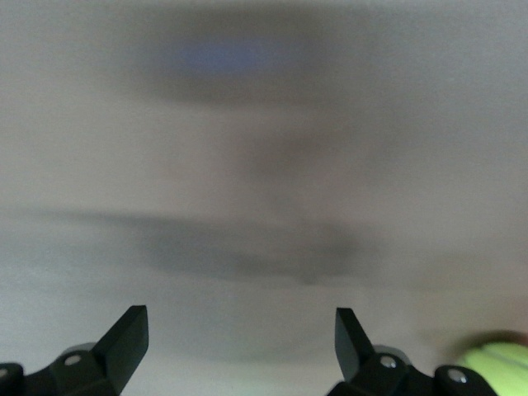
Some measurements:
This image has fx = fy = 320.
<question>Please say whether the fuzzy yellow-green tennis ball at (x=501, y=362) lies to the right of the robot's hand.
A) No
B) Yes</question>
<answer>B</answer>
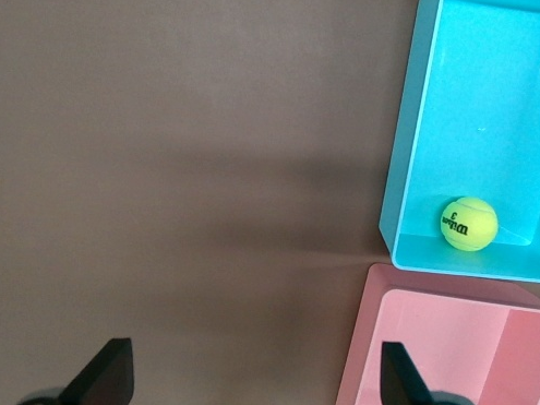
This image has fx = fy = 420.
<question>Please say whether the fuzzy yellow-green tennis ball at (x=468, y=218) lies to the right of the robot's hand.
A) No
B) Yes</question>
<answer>B</answer>
